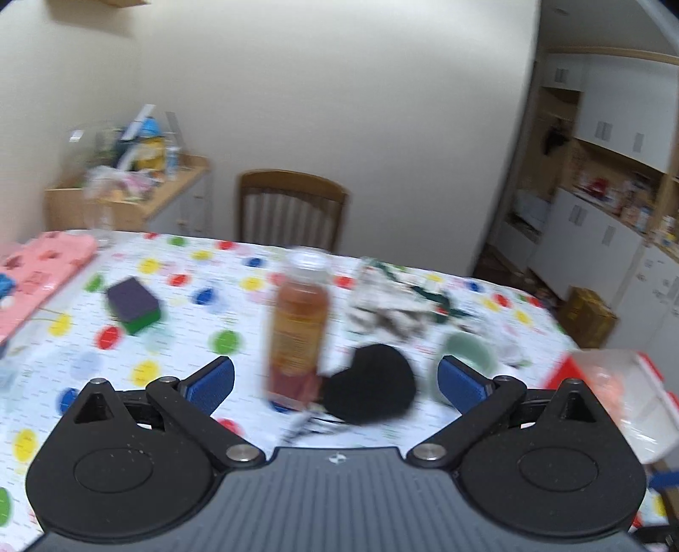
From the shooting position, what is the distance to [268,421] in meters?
0.34

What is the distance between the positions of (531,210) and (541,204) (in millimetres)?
145

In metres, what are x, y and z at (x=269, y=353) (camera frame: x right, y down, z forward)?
(-0.069, 0.073, 0.319)

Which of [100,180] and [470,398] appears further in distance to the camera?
[100,180]

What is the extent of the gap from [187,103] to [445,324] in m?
1.20

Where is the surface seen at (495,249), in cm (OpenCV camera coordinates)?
(170.5, -35.3, 308.2)

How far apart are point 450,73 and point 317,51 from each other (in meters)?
0.55

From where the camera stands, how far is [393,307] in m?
0.49

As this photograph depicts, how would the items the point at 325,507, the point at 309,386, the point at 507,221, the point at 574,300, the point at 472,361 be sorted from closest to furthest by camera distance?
the point at 325,507
the point at 309,386
the point at 472,361
the point at 574,300
the point at 507,221

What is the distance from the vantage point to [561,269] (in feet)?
6.96

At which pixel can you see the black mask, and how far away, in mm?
(370, 390), 371 mm

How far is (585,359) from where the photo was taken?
14.62 inches

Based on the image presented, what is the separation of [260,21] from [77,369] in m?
1.24

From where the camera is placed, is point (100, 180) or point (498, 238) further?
point (498, 238)

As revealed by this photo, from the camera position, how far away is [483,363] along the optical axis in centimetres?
40.4

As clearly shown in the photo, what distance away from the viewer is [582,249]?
6.238 feet

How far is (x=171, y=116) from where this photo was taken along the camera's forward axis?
1.03 meters

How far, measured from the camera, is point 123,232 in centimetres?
63.7
